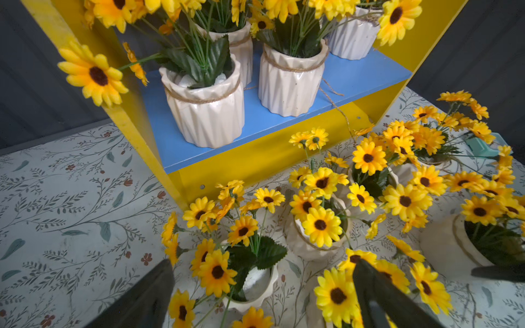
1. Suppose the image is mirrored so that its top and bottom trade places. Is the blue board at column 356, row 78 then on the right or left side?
Right.
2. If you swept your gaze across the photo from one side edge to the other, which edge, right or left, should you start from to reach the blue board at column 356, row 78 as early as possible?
Right.
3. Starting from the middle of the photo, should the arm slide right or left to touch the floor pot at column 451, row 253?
Right.
